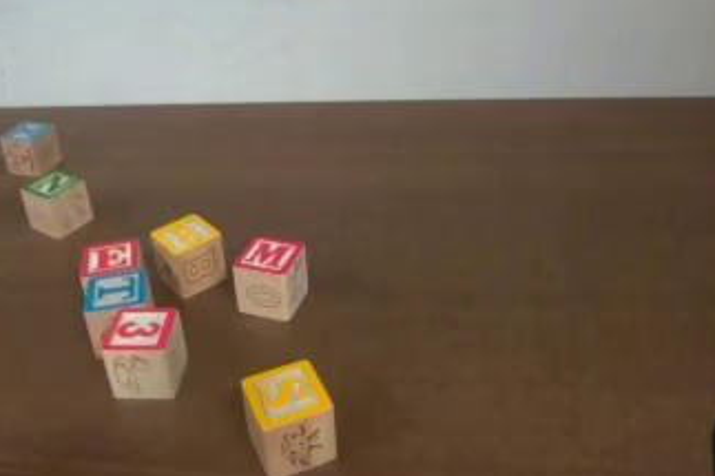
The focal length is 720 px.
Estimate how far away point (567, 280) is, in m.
0.398
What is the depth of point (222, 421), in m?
0.324
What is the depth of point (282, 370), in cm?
30.6
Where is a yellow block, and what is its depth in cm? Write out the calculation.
Pixel: (284, 390)
Endpoints: (251, 406), (322, 383)
Span in pixels = √((322 − 251)² + (406 − 383)²) = 75 px
Physical span ≈ 3.1 cm
Depth = focal length × physical span / span in pixels = 720 × 3.1 / 75 = 29.8 cm
